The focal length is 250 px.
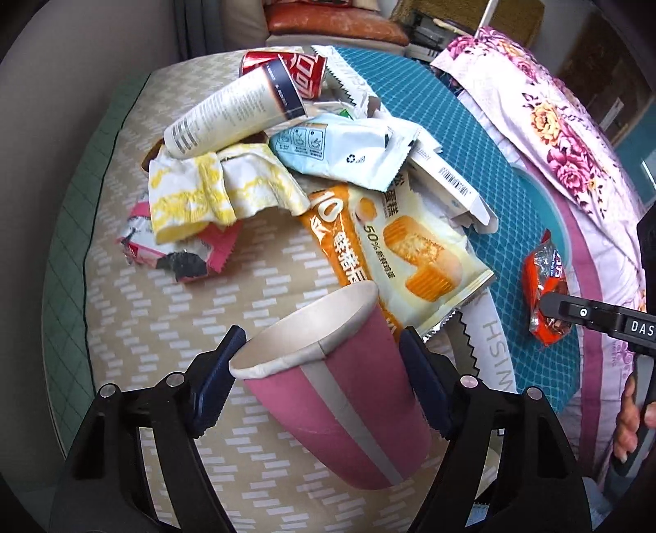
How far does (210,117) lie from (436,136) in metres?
0.259

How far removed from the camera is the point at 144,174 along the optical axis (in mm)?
193

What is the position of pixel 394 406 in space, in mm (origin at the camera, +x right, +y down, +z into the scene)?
(29, 55, 86)

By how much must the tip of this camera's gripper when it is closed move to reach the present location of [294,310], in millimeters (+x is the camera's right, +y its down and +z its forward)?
(-17, -6, 34)

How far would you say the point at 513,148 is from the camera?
1.538ft

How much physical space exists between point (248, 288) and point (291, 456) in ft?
0.387

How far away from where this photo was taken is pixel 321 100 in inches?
10.10

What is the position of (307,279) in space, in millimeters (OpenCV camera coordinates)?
(-9, 9, 173)

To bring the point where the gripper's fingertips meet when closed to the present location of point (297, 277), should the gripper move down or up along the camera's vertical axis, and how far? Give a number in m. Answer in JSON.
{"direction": "up", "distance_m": 0.027}

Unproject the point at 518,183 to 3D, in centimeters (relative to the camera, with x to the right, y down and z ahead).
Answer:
(27.4, -11.6, 25.7)

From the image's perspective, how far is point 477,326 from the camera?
0.177 m

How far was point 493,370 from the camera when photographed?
0.538 ft

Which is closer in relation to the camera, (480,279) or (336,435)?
(336,435)

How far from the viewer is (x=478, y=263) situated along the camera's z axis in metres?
0.160

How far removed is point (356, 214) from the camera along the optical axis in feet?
0.533

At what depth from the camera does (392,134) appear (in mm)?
155

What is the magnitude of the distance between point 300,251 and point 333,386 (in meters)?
0.119

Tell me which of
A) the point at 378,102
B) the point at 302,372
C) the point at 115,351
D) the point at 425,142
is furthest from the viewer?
the point at 425,142

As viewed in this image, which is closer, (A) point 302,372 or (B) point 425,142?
(A) point 302,372

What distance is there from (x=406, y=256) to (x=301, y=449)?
0.148m

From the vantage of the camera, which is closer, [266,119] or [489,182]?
[266,119]

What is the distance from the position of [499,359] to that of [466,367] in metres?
0.040

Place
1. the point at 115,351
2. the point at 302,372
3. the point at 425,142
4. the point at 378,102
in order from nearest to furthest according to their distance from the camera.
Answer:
1. the point at 302,372
2. the point at 115,351
3. the point at 378,102
4. the point at 425,142

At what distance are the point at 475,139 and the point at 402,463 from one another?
0.378 meters

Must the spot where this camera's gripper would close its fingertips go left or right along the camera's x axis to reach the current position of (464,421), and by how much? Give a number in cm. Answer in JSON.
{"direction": "right", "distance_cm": 4.1}

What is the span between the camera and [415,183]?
175 millimetres

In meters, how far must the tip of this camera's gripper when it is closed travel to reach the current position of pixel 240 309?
0.061
